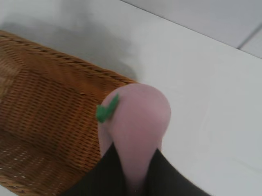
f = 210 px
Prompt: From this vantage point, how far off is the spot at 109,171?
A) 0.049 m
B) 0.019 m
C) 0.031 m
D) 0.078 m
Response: D

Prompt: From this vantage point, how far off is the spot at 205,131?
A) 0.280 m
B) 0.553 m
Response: A

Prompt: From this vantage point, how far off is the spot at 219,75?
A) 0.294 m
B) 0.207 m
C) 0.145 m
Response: A

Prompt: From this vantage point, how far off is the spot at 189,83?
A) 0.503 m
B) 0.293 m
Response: B

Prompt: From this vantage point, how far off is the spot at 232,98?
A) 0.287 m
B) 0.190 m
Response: A

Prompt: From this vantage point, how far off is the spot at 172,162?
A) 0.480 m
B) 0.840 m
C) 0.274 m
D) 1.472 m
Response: C

